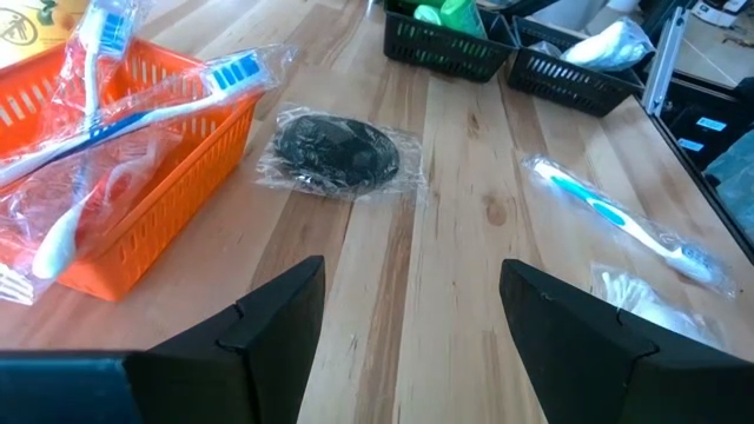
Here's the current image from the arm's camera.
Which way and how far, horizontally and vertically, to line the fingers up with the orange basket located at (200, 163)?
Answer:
Left: 10.4 cm, up: 1.3 cm
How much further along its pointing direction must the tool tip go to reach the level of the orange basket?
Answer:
Approx. 10.0 cm
